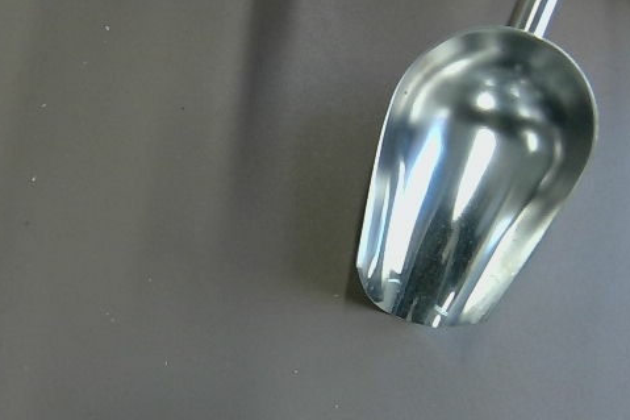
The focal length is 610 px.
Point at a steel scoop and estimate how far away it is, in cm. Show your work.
Location: (489, 134)
Edges: (409, 69), (578, 176)
Size in pixels = √((578 - 409)² + (176 - 69)²) = 200 px
True size ≈ 9.5 cm
Depth = focal length × true size / size in pixels = 610 × 9.5 / 200 = 29.0 cm
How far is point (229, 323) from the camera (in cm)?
31.8
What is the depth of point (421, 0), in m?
0.34
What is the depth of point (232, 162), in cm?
33.1
